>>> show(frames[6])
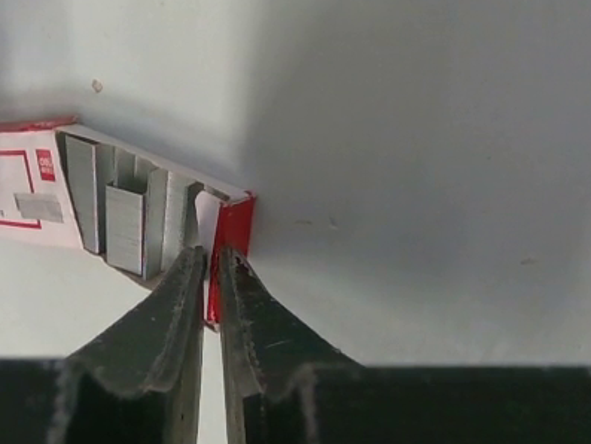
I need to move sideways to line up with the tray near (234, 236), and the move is 0.3 in to the right.
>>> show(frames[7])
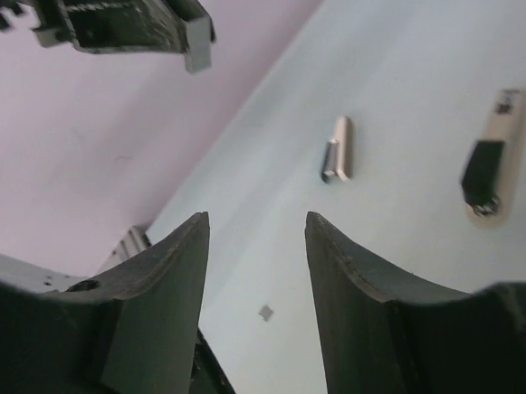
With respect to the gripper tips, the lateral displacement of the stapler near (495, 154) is 8.7 in to the right.
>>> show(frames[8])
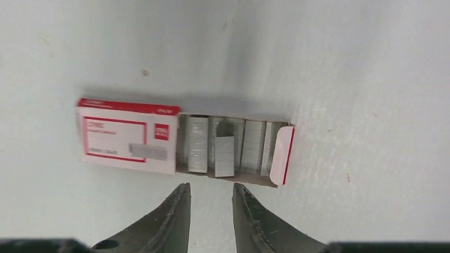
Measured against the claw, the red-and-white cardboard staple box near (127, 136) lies left.
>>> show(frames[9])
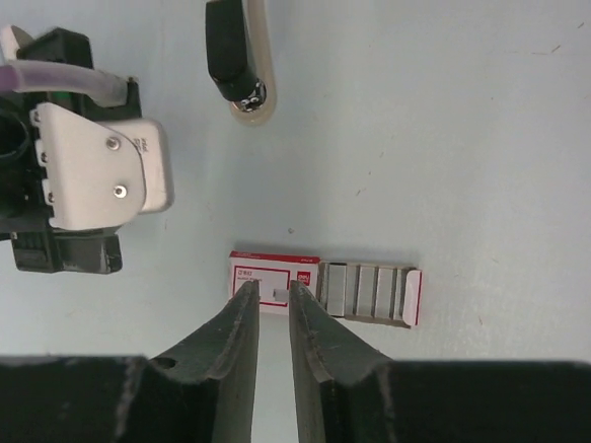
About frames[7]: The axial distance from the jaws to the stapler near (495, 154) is 5.6 in.
